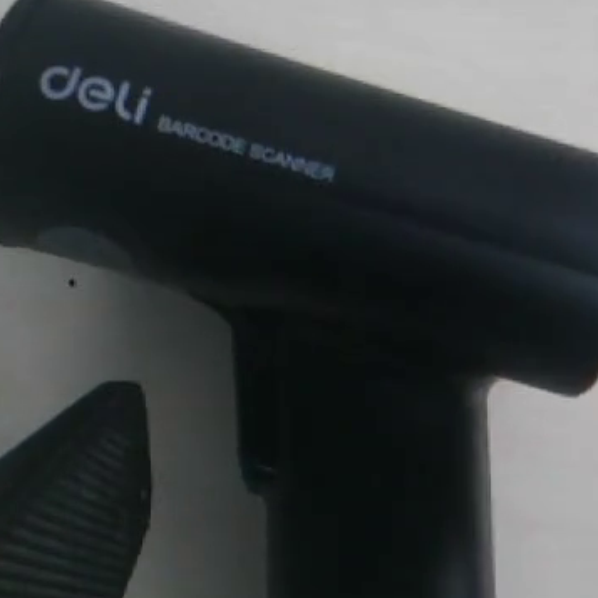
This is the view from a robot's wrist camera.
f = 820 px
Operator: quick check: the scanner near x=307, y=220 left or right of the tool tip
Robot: left
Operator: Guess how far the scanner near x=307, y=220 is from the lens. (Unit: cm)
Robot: about 11.1 cm
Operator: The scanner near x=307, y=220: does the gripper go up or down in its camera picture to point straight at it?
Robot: up
